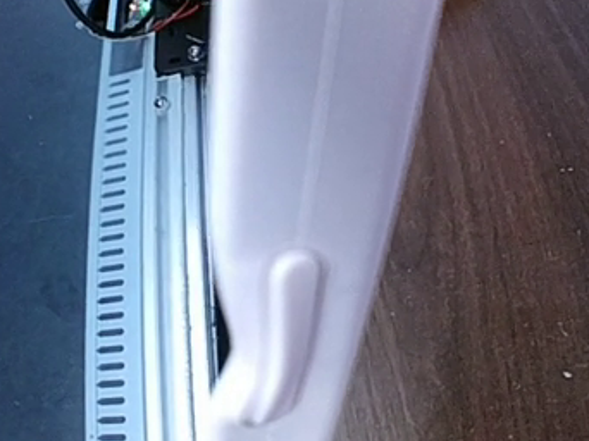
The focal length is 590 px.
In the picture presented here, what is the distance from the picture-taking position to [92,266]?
37.0 cm

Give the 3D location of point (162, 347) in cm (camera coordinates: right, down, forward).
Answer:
(-7.9, 7.7, 34.2)

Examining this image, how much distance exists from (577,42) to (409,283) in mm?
230

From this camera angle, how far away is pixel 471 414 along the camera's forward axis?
30.2 cm

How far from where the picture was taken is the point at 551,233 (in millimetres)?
338

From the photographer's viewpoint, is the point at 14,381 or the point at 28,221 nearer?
the point at 14,381

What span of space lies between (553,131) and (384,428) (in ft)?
0.723

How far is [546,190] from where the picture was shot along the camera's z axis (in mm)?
350

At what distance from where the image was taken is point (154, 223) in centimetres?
37.8

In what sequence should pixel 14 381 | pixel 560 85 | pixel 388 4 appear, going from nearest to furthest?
pixel 388 4, pixel 14 381, pixel 560 85

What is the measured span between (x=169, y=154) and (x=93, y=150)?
62 mm

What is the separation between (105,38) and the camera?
457 mm

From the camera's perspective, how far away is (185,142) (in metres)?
0.403

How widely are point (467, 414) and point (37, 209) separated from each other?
319mm

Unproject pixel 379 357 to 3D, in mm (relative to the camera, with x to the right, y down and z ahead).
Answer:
(49, 78, 324)

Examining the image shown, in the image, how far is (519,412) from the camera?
298mm

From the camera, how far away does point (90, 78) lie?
44.1cm

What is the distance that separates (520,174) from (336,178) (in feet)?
1.132

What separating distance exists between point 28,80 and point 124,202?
0.549 feet

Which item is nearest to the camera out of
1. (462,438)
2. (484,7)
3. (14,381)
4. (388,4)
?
(388,4)

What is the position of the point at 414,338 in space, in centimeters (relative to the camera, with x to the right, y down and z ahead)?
(6.8, 6.7, 32.5)

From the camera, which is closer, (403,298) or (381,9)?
(381,9)

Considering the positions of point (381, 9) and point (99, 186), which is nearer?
point (381, 9)
